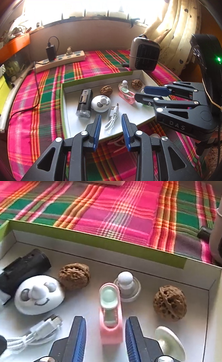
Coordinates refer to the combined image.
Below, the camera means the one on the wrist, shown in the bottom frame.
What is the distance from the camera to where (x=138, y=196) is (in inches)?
12.80

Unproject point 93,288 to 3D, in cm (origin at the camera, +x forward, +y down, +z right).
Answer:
(19.6, 1.7, -1.7)

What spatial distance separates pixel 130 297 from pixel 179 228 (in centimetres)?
14.4

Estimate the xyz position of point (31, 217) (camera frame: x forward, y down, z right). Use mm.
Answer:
(280, -80, -118)

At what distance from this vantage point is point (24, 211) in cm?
29.3

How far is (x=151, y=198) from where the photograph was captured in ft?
1.055

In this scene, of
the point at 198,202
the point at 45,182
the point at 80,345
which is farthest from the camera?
the point at 45,182

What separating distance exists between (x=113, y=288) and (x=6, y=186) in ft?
1.168

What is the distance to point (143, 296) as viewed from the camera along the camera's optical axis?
0.626 feet

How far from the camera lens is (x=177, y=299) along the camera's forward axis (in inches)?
6.24

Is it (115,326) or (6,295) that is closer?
(115,326)

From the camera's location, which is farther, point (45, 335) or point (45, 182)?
point (45, 182)

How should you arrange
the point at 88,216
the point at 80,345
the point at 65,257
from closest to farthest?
the point at 80,345, the point at 65,257, the point at 88,216

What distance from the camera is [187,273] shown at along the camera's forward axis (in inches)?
7.40

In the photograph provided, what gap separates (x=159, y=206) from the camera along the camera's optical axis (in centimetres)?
30.5

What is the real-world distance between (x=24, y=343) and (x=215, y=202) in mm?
372

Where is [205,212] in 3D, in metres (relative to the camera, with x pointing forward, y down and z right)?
(0.305, -0.098, 0.158)

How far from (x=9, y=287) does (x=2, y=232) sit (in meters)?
0.077

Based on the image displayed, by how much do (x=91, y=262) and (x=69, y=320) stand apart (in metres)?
0.069

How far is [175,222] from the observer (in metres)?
0.277

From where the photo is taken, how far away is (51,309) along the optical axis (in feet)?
0.555

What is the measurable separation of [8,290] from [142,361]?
14.6 centimetres

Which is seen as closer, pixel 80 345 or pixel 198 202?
pixel 80 345
